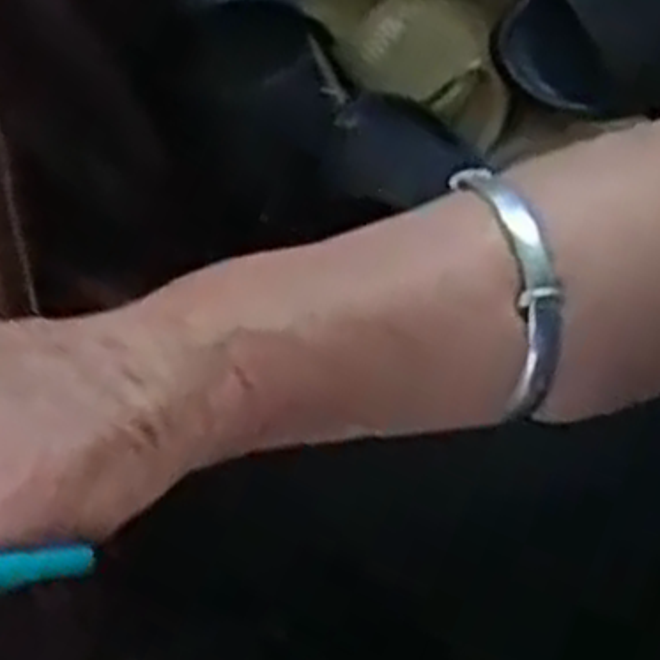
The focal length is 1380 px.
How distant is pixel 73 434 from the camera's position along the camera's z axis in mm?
259

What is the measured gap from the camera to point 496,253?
1.054 feet

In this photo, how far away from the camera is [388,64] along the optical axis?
1.028 metres

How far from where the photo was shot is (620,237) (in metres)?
0.332

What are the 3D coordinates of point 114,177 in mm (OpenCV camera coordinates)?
(-137, -97, 889)

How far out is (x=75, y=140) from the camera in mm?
863

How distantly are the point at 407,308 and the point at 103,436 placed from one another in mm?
78

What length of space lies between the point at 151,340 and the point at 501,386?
10.1cm

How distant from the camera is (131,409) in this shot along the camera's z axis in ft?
0.893

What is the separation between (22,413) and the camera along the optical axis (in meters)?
0.255

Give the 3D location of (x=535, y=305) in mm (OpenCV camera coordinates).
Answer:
(49, -6, 329)

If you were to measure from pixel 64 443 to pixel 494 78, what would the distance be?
75.8cm

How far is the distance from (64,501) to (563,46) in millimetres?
735

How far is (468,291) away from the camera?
315 millimetres

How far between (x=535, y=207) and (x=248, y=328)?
0.086 m

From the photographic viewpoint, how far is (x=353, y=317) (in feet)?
0.992

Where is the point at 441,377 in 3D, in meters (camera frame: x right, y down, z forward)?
(0.027, 0.011, 0.332)
